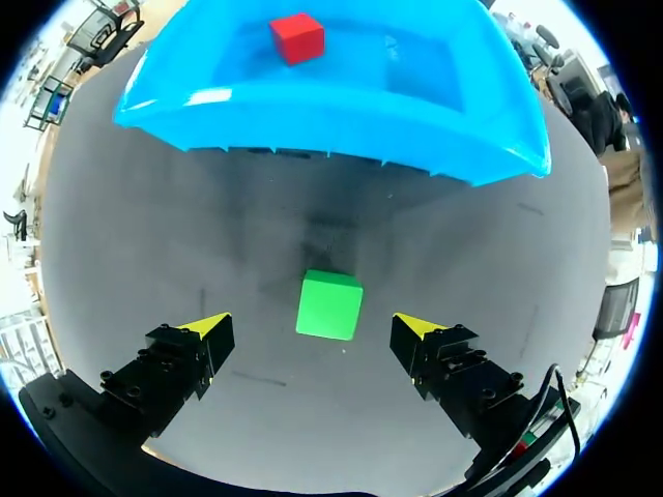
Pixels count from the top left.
**I need the actual distance from the dark table at (135, 237) to the green cube at (329, 304), not the on-screen one.
A: 86 mm
B: 170 mm**
B

**Checking: how far is the blue plastic box at (311, 135) from my camera right now?
A: 60 mm
B: 102 mm**
B

**Point (491, 331) is how far from the camera?
A: 186 mm
B: 127 mm**
B

**the green cube at (329, 304) further than 40 mm from cam
A: No
B: Yes**
B

